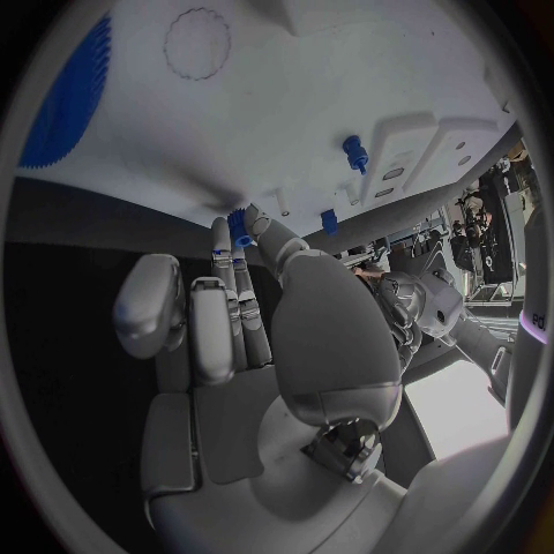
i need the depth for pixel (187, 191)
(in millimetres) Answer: approx. 92 millimetres
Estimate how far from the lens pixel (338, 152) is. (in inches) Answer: approx. 3.7 inches
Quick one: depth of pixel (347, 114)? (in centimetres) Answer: approx. 6.5 centimetres
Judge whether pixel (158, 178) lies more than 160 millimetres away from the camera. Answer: no
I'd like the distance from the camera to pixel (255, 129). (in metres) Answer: approx. 0.068 metres
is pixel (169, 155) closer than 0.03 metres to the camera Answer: no
